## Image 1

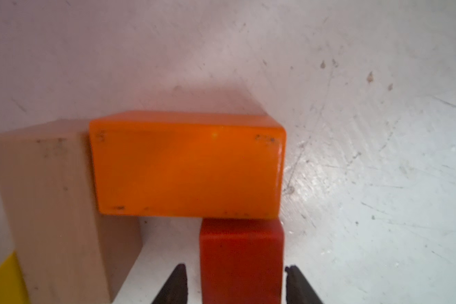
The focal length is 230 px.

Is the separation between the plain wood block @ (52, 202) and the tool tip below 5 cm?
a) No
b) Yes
a

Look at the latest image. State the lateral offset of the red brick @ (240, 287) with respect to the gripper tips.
0.2 cm right

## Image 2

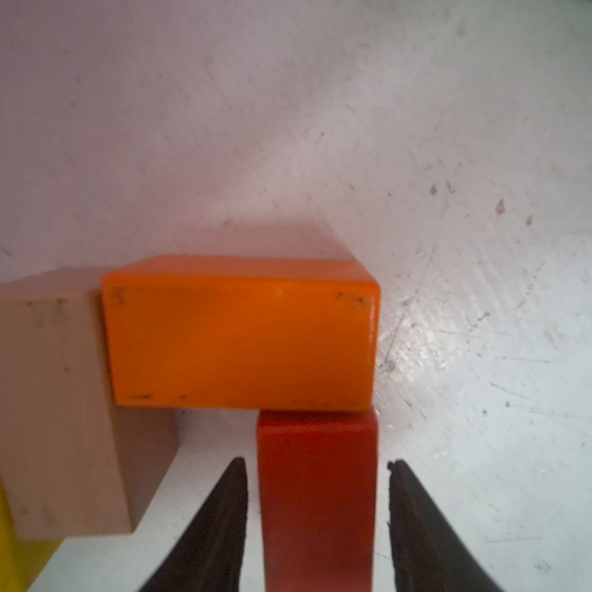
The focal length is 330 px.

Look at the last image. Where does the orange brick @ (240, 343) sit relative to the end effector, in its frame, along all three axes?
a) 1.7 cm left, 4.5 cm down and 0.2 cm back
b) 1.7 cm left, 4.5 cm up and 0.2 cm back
b

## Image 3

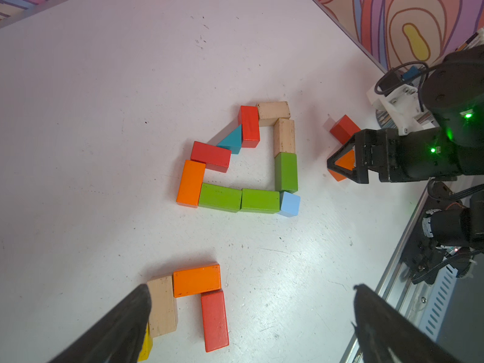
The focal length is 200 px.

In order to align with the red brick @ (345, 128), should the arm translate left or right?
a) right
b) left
a

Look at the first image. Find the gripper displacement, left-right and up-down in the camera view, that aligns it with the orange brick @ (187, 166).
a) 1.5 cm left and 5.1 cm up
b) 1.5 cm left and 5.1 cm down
a

